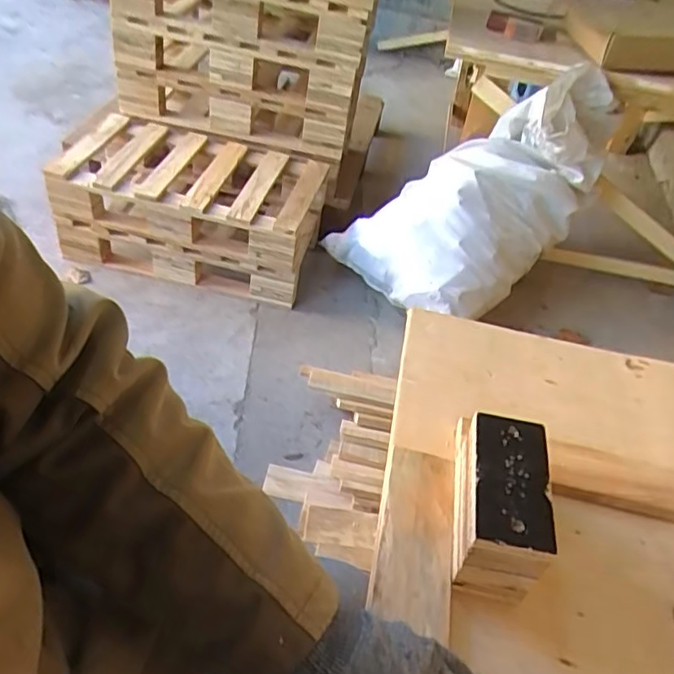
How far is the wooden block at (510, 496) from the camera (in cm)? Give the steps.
Endpoints: (512, 418), (507, 603)
Physical span: about 15.1 cm
Span in the image = sqrt((512 - 507)^2 + (603 - 418)^2) = 185 px
Focal length: about 600 px
Distance = focal length * physical span / span in the image = 600 * 15.1 / 185 = 49.0 cm
